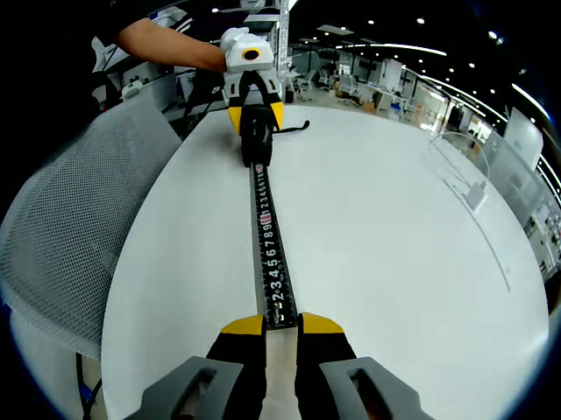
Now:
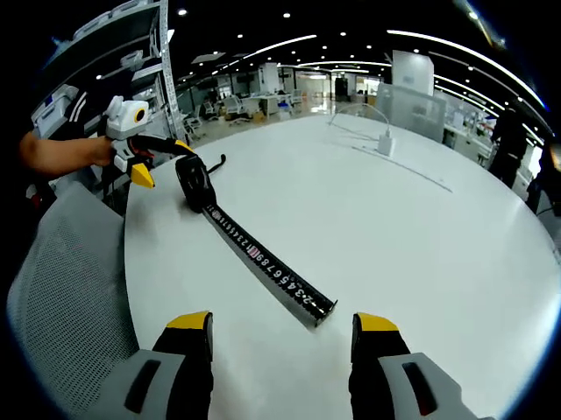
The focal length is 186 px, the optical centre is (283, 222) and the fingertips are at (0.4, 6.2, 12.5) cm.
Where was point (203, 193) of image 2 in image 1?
[259, 148]
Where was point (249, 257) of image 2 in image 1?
[258, 222]
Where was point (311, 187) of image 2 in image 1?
[377, 198]
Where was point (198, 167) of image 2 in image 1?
[263, 120]
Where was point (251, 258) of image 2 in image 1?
[259, 223]
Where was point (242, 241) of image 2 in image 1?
[263, 203]
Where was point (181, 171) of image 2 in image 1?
[244, 117]
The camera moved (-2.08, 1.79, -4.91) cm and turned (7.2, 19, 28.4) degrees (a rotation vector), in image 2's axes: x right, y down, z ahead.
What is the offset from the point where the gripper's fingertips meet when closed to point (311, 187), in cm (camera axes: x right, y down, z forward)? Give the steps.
Same point in image 1: (377, 198)
Lens distortion: too large to triangulate
Depth ≈ 31.1 cm
Right of the camera ≈ 4.9 cm
Down from the camera ≈ -5.9 cm
From the fingertips = (right, down, depth) - fingertips = (4.9, -5.9, 31.1) - (0.4, 6.2, 12.5) = (4.5, -12.1, 18.6) cm
Would the fingertips close on that exact spot? no
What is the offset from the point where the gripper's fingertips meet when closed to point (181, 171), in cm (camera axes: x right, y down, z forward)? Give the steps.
Same point in image 1: (244, 117)
Lens distortion: too large to triangulate
Depth ≈ 26.2 cm
Right of the camera ≈ -16.4 cm
Down from the camera ≈ -8.4 cm
From the fingertips = (right, down, depth) - fingertips = (-16.4, -8.4, 26.2) - (0.4, 6.2, 12.5) = (-16.8, -14.6, 13.7) cm
Would the fingertips close on that exact spot? no
